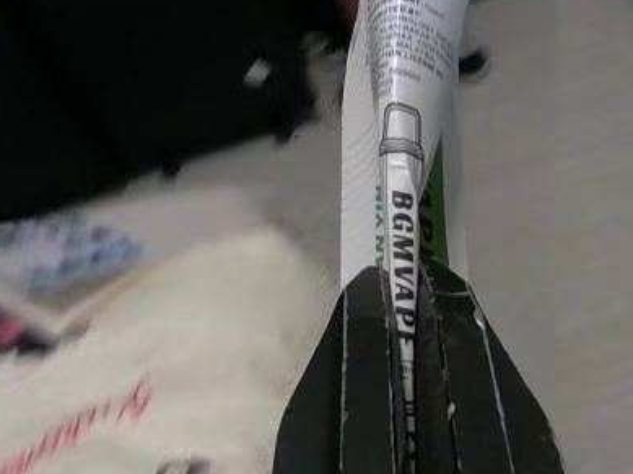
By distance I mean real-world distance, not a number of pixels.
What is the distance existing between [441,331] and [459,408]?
11 millimetres

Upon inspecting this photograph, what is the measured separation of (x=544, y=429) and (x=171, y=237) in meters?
0.753

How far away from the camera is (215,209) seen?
819mm

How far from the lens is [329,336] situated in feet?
0.281

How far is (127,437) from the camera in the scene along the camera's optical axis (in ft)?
1.825

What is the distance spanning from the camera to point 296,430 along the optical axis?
74 millimetres

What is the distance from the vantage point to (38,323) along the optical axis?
0.710 m

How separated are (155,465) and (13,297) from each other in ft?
1.070

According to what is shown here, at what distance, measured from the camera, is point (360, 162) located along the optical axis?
11.5cm

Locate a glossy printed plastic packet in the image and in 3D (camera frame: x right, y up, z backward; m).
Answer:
(410, 20), at (0.016, 0.037, -0.112)

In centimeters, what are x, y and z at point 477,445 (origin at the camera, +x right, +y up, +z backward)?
(1.7, -2.1, -6.8)

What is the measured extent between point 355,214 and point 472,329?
3.7 centimetres

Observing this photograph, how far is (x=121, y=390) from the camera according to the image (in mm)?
600

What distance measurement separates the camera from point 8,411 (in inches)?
24.40

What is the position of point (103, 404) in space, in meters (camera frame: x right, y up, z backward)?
(-0.183, -0.145, -0.592)
